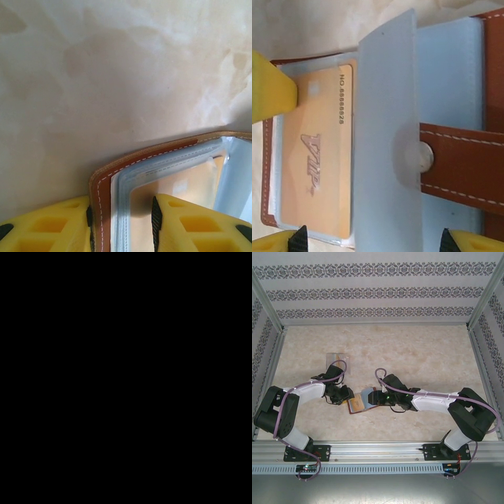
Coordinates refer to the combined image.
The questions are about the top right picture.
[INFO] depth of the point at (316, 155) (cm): 16.6
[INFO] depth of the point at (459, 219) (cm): 11.3
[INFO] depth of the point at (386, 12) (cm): 15.4
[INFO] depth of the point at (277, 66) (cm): 19.2
